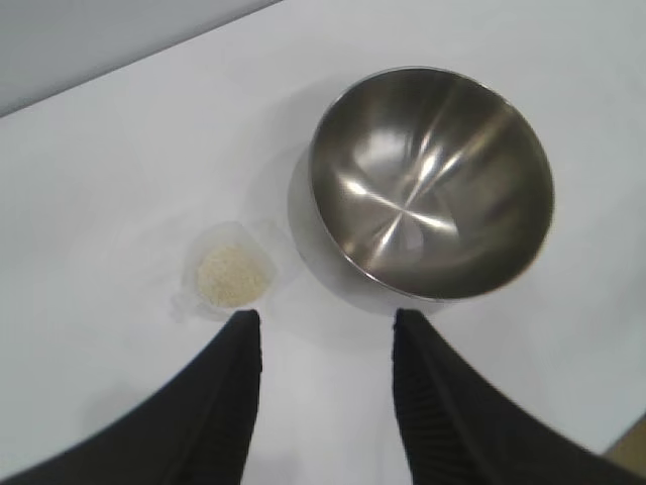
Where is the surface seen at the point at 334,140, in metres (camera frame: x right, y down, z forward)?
(-0.003, -0.074, 0.460)

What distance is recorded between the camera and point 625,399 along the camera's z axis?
1.595 ft

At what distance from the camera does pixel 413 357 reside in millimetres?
98

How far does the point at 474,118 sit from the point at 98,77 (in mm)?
367

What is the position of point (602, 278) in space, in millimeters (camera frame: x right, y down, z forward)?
(272, 58, 523)

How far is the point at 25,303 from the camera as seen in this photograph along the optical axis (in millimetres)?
414

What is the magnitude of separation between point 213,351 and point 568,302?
48.9 cm

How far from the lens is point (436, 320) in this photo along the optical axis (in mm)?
476

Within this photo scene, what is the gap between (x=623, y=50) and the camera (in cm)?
62.7

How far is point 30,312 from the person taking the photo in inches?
16.26

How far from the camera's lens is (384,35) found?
568mm

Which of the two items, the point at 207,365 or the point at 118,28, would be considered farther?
the point at 118,28

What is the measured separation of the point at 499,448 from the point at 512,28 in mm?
624

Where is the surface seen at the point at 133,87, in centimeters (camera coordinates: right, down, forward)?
(-20.0, -13.1, 49.4)

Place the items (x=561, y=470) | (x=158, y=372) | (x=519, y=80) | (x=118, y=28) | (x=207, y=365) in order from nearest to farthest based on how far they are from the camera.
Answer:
(x=561, y=470), (x=207, y=365), (x=158, y=372), (x=118, y=28), (x=519, y=80)

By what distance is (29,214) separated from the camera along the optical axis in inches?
17.23

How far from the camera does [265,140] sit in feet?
1.646

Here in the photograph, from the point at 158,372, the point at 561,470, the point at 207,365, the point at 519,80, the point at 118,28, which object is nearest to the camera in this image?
the point at 561,470

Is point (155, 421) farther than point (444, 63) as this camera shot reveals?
No

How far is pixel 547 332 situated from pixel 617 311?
83mm

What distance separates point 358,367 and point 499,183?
0.216 meters

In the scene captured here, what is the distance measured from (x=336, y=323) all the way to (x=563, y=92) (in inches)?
14.93

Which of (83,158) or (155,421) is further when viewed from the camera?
(83,158)
